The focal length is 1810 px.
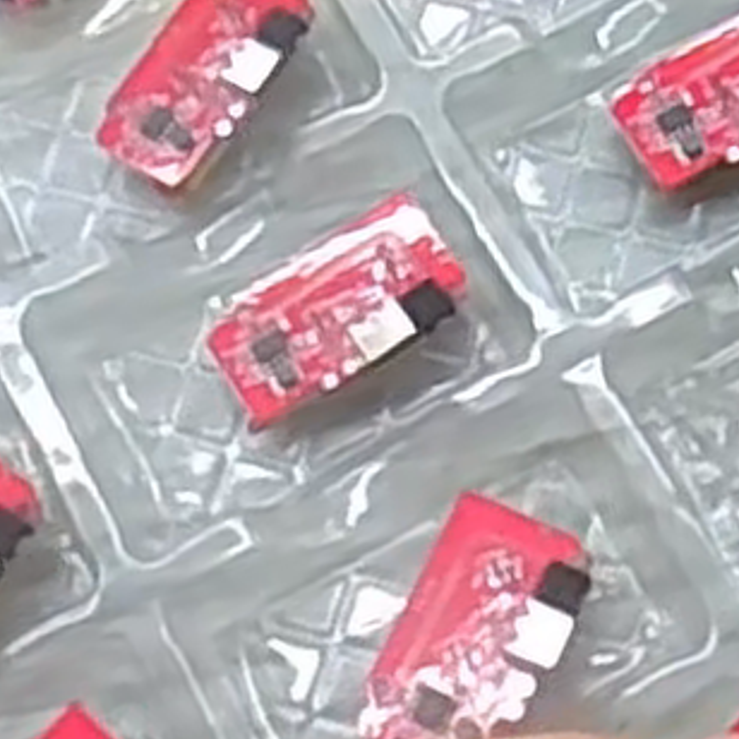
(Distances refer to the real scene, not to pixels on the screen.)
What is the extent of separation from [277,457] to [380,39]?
62 mm

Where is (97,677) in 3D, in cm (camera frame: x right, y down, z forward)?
(-3.6, 4.1, 25.2)

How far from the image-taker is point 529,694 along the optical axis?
0.238 metres

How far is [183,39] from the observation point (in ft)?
0.903

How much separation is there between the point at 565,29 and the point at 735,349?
5.7 cm

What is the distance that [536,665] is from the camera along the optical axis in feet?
0.779

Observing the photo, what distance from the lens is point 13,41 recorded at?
0.288 m

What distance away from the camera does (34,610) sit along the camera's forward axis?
258 millimetres

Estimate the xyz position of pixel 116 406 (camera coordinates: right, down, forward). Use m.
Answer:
(-0.036, 0.005, 0.267)

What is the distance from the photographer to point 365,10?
26.1 centimetres

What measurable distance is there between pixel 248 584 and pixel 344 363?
0.033 m

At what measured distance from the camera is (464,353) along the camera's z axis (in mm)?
264

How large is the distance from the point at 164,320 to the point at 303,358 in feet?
0.086

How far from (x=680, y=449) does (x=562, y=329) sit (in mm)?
27

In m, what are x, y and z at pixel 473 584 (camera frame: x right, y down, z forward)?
(0.014, 0.029, 0.245)

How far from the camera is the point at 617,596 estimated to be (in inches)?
9.86

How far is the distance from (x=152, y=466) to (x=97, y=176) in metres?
0.047

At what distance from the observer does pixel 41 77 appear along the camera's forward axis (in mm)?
286
